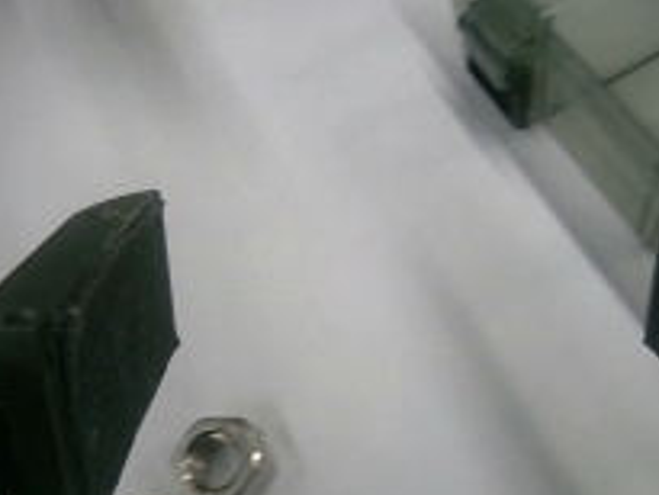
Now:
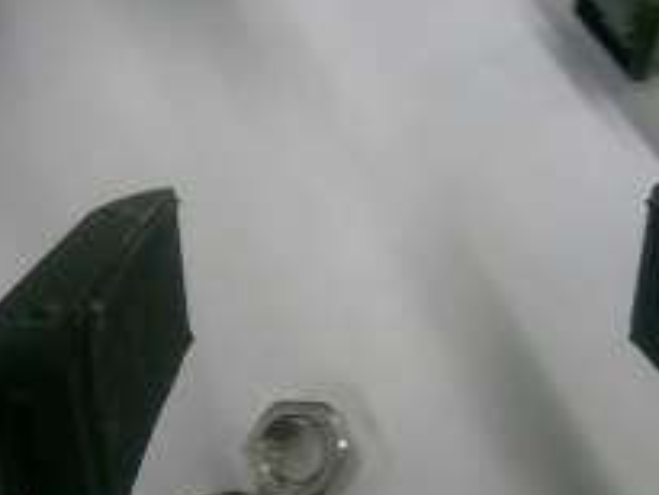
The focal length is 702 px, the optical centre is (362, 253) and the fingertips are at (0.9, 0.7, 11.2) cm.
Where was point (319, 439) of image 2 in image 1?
[236, 452]
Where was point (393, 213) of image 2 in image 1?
[313, 249]
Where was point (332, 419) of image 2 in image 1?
[249, 433]
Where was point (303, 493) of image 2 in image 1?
out of view
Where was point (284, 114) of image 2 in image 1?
[219, 162]
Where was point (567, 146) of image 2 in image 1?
[463, 187]
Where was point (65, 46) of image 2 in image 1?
[29, 106]
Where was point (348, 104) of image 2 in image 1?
[275, 153]
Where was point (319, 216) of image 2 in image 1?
[247, 253]
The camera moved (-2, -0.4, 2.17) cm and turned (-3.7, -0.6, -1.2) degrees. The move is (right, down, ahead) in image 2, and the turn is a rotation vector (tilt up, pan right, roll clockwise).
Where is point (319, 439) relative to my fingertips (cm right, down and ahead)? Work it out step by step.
Same point in image 1: (236, 452)
Lens distortion: small
With the camera's turn undone = (236, 452) rotated by (3.7, 0.6, 1.2) degrees = (242, 401)
Shift in x = 242 - 319 = -77 px
Pixels from centre = 242 - 362 = -120 px
Depth = (focal length * move right - pixels from centre * move ahead) / shift = (702 * (-2) - (-120) * 2.17) / (-77) = (-1404 - (-260.4)) / (-77) = -1143.6 / (-77) = 14.9 cm
Right of the camera = (x - centre x) * depth / focal length = (319 - 362) * 14.9 / 702 = -0.9 cm
Down from the camera = (y - centre y) * depth / focal length = (439 - 253) * 14.9 / 702 = 3.9 cm
From the fingertips = (right, down, depth) - fingertips = (-0.9, 3.9, 14.9) - (0.9, 0.7, 11.2) = (-1.8, 3.2, 3.7) cm
If I closed now, would that point be between the fingertips? no
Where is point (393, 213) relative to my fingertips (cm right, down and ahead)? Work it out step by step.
Same point in image 1: (313, 249)
Lens distortion: small
With the camera's turn undone = (313, 249) rotated by (3.7, 0.6, 1.2) degrees = (321, 203)
Shift in x = 321 - 393 = -72 px
Pixels from centre = 321 - 362 = -41 px
Depth = (focal length * move right - pixels from centre * move ahead) / shift = (702 * (-2) - (-41) * 2.17) / (-72) = (-1404 - (-88.97)) / (-72) = -1315.03 / (-72) = 18.3 cm
Right of the camera = (x - centre x) * depth / focal length = (393 - 362) * 18.3 / 702 = 0.8 cm
Down from the camera = (y - centre y) * depth / focal length = (213 - 253) * 18.3 / 702 = -1.0 cm
From the fingertips = (right, down, depth) - fingertips = (0.8, -1.0, 18.3) - (0.9, 0.7, 11.2) = (-0.1, -1.7, 7.1) cm
If I closed now, would that point be between the fingertips? no
